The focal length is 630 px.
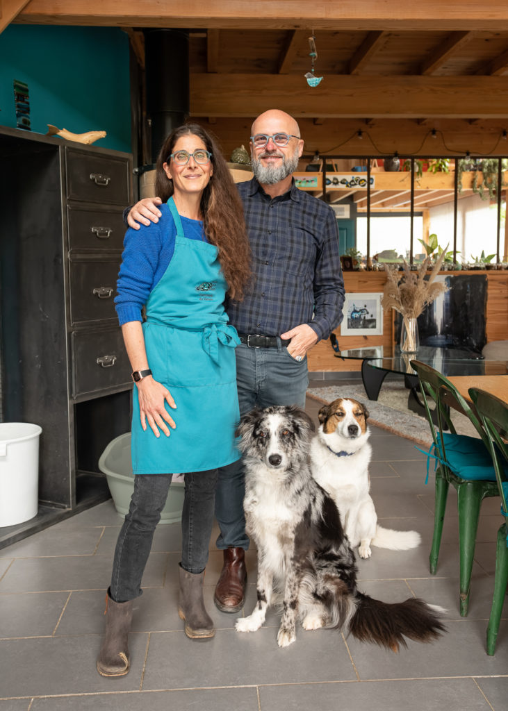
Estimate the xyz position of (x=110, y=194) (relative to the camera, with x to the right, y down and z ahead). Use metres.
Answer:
(-0.78, -0.88, 3.41)

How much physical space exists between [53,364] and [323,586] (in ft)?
5.90

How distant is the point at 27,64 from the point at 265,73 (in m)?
3.58

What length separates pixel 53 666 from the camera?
6.65 ft

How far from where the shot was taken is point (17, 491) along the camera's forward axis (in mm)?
3074

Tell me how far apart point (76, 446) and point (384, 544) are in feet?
6.75

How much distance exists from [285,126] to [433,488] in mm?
2388

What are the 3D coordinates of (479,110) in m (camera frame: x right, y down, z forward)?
(2.44, -2.65, 6.79)

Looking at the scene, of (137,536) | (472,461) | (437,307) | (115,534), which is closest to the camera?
(137,536)

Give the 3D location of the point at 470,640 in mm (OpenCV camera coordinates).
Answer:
(744, 983, 2164)

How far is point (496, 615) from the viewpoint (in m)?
2.05

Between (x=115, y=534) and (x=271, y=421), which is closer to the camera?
(x=271, y=421)

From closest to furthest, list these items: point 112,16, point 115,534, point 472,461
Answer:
point 472,461 < point 115,534 < point 112,16

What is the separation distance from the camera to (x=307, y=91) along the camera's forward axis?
6.55 metres

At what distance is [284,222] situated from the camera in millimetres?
2365

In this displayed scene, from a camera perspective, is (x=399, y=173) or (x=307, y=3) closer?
(x=307, y=3)

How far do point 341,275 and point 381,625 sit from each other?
1299mm

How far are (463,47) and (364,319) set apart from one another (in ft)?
10.2

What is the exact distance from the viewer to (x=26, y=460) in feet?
10.1

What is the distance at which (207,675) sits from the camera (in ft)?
6.49

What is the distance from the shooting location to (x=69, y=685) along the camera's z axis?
193 centimetres

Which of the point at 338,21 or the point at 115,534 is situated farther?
the point at 338,21

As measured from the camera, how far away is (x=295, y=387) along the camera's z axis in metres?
2.42
